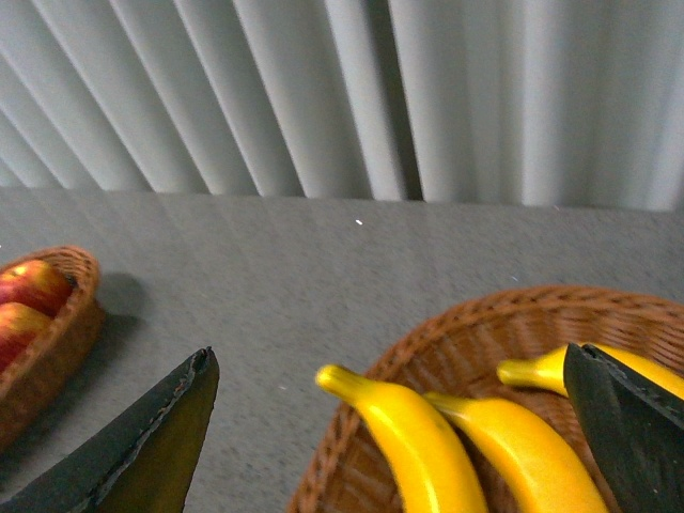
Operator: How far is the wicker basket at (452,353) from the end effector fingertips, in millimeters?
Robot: 199 millimeters
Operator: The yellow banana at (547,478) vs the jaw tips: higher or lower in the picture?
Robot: lower
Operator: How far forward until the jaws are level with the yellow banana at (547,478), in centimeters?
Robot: 4.0 centimeters
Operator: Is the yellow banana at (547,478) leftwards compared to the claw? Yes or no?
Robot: no
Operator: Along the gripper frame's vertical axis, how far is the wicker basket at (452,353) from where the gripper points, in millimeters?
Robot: down 126 millimeters
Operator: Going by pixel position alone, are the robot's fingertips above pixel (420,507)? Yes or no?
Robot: yes
